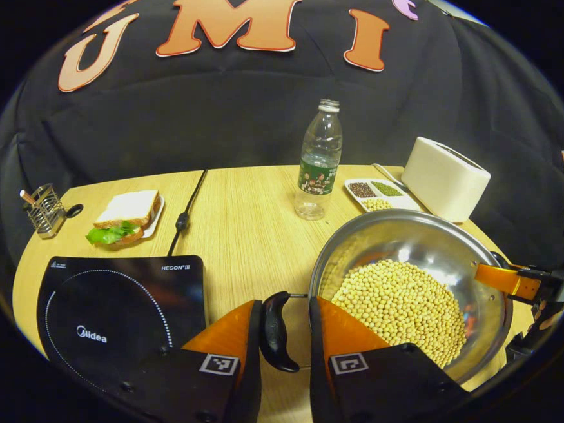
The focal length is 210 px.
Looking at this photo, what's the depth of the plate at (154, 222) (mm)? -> 318
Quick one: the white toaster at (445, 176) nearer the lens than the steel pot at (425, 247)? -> no
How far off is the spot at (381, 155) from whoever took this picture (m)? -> 0.629
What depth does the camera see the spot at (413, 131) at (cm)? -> 57.8
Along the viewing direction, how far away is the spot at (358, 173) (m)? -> 0.564
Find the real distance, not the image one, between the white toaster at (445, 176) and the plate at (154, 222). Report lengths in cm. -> 59.7
